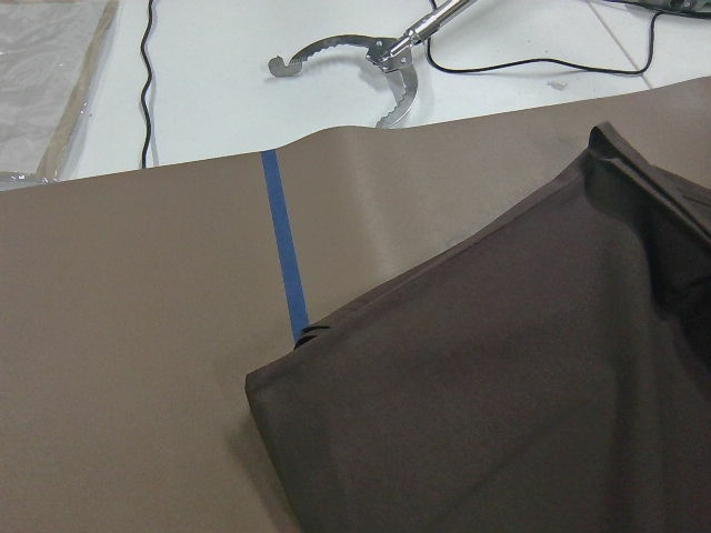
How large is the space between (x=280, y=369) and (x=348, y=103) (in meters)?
0.35

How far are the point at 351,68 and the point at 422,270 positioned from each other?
34.5 cm

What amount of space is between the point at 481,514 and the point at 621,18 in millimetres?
609

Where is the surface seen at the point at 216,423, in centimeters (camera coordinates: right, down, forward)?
(-7.2, 7.9, 26.6)

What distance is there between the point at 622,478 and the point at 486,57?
465 mm

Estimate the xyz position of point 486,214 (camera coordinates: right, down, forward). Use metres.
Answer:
(0.084, -0.035, 0.334)

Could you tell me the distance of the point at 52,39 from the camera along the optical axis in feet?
1.84

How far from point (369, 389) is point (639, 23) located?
1.938ft

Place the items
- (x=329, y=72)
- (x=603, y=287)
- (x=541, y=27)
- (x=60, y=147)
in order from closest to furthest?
(x=603, y=287)
(x=60, y=147)
(x=329, y=72)
(x=541, y=27)

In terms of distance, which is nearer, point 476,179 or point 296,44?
point 476,179

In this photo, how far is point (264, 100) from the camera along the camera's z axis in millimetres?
531

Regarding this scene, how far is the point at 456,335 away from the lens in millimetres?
269

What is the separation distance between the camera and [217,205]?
333mm

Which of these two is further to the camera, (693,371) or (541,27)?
(541,27)

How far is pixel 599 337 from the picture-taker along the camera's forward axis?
0.953 feet

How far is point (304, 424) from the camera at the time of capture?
0.25m

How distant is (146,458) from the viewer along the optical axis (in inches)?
10.11

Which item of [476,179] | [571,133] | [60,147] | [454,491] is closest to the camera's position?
[454,491]

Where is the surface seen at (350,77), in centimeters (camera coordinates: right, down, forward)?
(-0.6, -20.5, 54.9)

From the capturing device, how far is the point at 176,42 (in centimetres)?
57.3

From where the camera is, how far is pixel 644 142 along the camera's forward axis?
14.50 inches

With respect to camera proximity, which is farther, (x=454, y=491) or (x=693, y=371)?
(x=693, y=371)
